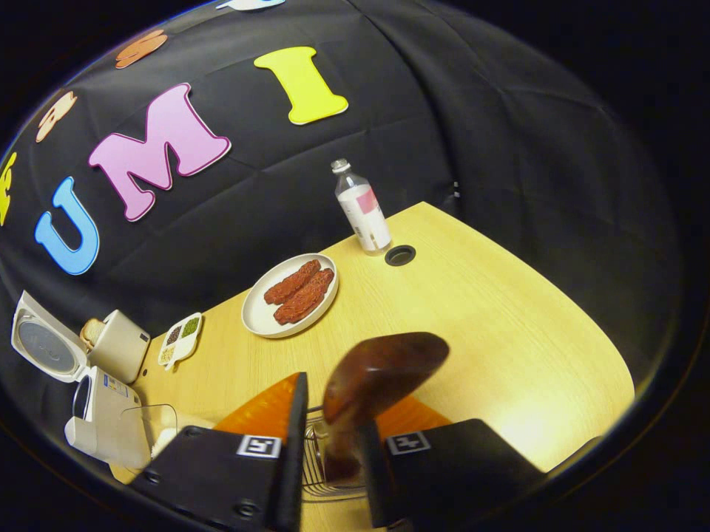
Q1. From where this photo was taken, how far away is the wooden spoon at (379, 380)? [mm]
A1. 63 mm

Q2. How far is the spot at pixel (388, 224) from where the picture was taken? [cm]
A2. 49.5 cm

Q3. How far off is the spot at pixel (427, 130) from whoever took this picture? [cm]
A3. 58.6 cm

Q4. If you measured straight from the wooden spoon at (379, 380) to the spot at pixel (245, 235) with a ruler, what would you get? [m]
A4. 0.595 m

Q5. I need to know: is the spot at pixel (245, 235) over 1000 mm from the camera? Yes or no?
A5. no

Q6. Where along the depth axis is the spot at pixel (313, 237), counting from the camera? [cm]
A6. 63.6 cm

